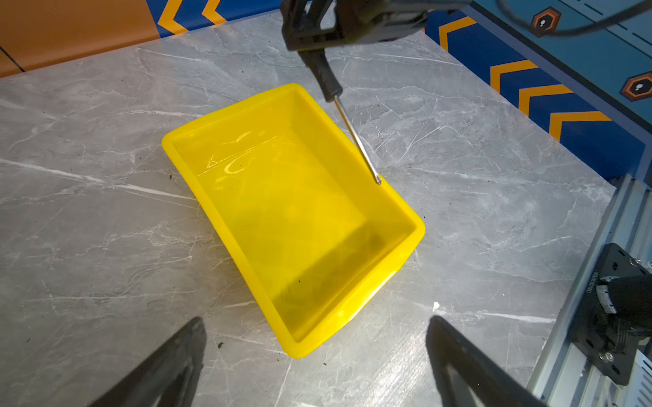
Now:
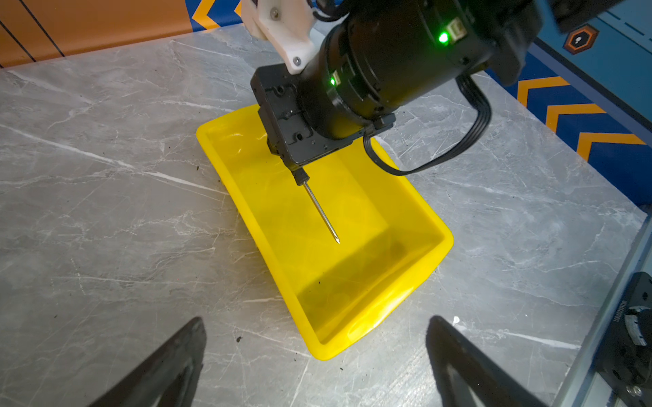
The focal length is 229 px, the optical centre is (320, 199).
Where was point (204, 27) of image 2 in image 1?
[171, 33]
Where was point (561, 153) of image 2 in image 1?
[533, 135]
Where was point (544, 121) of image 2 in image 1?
[516, 105]
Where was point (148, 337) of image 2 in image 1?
[127, 351]
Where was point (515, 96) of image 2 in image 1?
[488, 82]
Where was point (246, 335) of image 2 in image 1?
[227, 341]
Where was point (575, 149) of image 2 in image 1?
[546, 129]
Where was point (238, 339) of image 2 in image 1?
[220, 345]
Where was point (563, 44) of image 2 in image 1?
[529, 27]
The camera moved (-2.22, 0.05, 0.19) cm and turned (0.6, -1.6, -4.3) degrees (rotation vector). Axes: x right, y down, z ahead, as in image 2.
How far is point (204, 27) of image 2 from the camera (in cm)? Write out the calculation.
Same point in image 1: (171, 33)
Lens distortion: small, but non-square pixels can throw off triangulation
Depth by eye ≈ 44.4 cm
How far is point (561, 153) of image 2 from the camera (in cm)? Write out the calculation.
Same point in image 1: (533, 135)
Lens distortion: small
With the camera's turn undone = (533, 135) rotated by (-0.6, 1.6, 4.3) degrees = (549, 153)
Disparity in x = 549 - 561 = -12 px
Pixels from centre = 549 - 320 = 229 px
Depth = (focal length × move right - pixels from centre × move ahead) / disparity = (229 × (-2.22) - 229 × 0.19) / (-12) = (-508.38 - 43.51) / (-12) = -551.89 / (-12) = 46.0 cm
